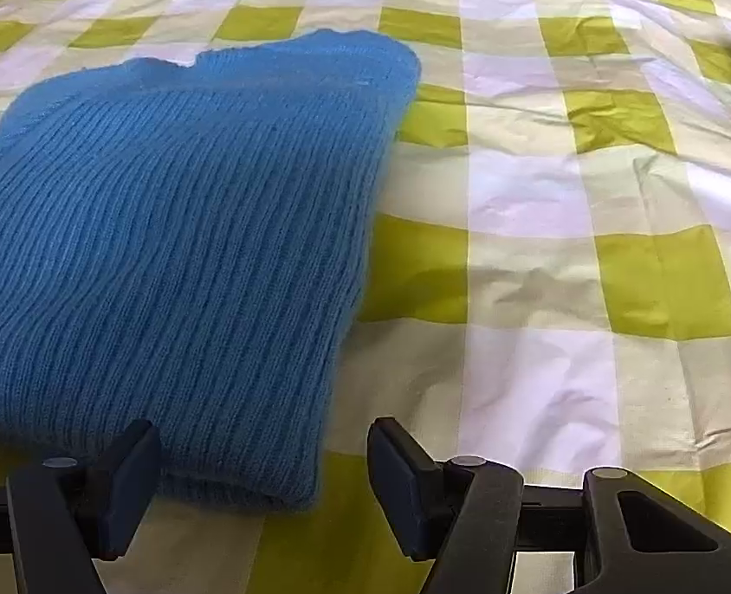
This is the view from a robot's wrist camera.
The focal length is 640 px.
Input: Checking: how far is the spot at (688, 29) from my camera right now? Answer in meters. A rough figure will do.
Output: Roughly 0.41 metres
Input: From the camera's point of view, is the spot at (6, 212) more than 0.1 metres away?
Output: Yes
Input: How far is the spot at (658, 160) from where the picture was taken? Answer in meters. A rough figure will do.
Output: Roughly 0.29 metres
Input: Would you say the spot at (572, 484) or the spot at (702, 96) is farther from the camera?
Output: The spot at (702, 96)
